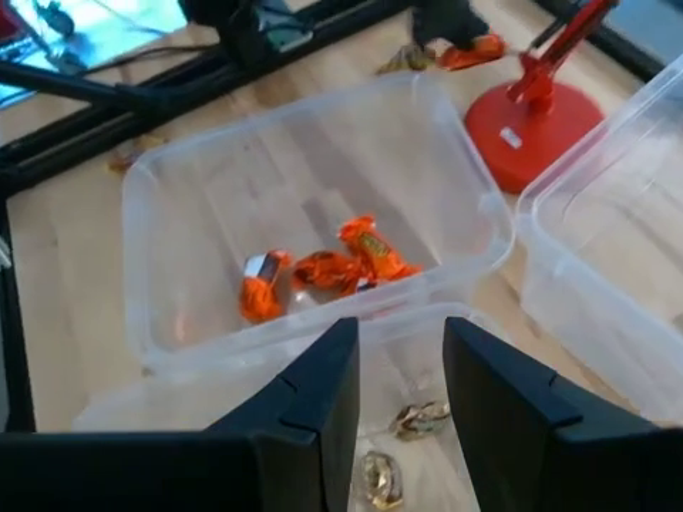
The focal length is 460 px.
What's the 3D distance the point at (586,290) to the point at (406,427)?
18.1cm
Tell me how far into the scene the point at (656,134) sits, measured from the camera.
46.9cm
How far off is the point at (414,487) from the point at (327,108)?
30.5cm
Give me the direct distance from the point at (308,219) to the point at (656,134).
38.2cm
Is the separation between the point at (308,219) and the camera under 100cm? Write 1 for yes and 0 for no.
1
Can you tell how far the point at (406,427) is from the camera?
36.9cm
